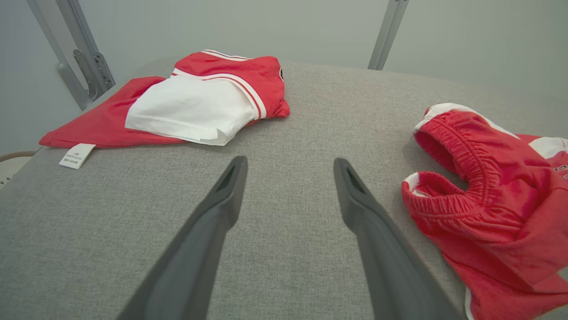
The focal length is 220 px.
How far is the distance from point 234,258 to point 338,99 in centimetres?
25.6

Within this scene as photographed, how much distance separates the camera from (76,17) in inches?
24.41

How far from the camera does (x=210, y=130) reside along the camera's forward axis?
0.230m

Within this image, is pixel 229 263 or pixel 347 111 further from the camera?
pixel 347 111

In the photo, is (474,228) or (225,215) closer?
(225,215)

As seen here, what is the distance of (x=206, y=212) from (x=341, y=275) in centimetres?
13.9

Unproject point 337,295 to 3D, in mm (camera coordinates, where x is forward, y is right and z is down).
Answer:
(159, 40, 106)

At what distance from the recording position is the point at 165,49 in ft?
2.329

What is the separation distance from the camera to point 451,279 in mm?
169

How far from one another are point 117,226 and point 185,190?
0.197ft

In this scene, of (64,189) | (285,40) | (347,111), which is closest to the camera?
(64,189)

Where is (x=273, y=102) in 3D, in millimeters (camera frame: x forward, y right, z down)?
(259, -12, -61)

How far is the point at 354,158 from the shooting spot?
24.0 cm

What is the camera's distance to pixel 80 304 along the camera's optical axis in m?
0.144

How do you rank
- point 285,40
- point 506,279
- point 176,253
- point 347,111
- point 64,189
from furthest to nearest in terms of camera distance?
1. point 285,40
2. point 347,111
3. point 64,189
4. point 506,279
5. point 176,253

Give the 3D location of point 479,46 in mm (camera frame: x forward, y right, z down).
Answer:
(698, 660, -364)

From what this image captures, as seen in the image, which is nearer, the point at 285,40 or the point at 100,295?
the point at 100,295

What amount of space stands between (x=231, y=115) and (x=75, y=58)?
77.0 cm

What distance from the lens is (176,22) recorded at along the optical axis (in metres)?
0.656

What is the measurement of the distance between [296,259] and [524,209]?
0.175m

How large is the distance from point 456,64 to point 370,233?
37.72 inches

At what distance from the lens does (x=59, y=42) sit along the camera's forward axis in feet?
1.936

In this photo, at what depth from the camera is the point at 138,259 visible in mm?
164
